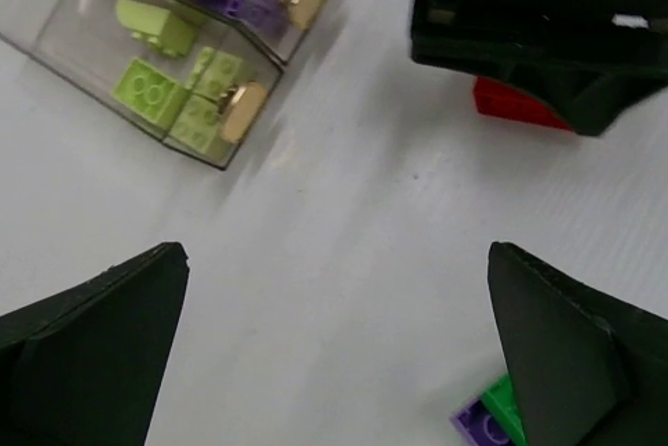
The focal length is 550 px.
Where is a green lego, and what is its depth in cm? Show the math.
Position in the image: (157, 27)
Opposite edges: (117, 3), (191, 46)
Span in pixels = √((191 - 117)² + (46 - 3)²) = 86 px
Real span ≈ 5.6 cm
Depth = focal length · real span / span in pixels = 550 · 5.6 / 86 = 35.8 cm
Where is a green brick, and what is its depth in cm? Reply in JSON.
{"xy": [197, 125], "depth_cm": 34.7}
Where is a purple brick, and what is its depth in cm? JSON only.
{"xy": [475, 423], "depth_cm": 24.1}
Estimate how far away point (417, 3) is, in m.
0.206
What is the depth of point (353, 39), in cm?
35.0
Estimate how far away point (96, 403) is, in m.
0.100
